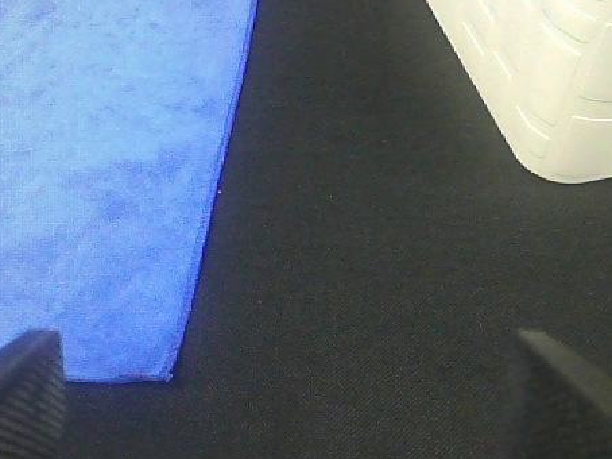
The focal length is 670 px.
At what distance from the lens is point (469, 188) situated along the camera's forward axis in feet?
1.40

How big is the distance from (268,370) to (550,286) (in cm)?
16.3

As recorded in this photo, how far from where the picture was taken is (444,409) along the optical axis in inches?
13.47

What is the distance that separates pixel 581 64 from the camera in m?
0.34

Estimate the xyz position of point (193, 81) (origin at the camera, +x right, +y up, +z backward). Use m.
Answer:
(-0.081, 0.106, -0.480)

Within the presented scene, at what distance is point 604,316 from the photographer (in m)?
0.37

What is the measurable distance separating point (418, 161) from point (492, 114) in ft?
0.20

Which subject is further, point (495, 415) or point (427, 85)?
point (427, 85)

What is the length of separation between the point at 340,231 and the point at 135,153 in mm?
147

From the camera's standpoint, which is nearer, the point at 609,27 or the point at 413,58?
the point at 609,27

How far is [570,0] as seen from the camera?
1.059 ft

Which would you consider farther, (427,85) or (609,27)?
(427,85)

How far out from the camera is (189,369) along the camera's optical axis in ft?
1.16

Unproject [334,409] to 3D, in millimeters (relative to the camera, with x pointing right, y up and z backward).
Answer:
(14, -90, -342)

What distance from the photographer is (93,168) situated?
433mm

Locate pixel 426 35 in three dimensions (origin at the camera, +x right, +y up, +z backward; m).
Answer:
(0.092, 0.147, -0.512)

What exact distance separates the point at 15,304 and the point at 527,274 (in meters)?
0.29

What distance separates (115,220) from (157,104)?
0.10 metres

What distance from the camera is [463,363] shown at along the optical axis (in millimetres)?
357

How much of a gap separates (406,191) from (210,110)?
0.483ft

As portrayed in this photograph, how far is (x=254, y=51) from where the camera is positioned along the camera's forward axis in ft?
1.65
